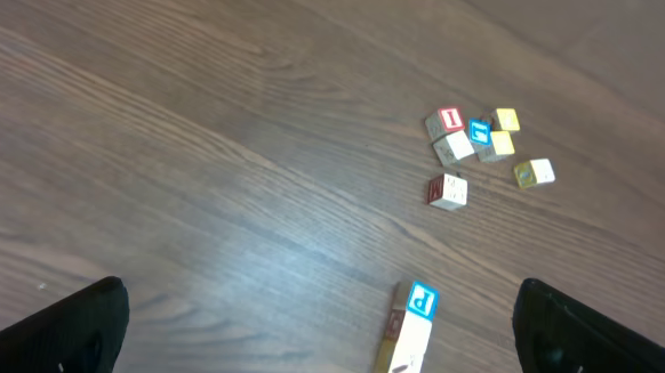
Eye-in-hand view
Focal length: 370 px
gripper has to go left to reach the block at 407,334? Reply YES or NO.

NO

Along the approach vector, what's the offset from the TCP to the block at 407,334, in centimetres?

Roughly 17.5 centimetres.

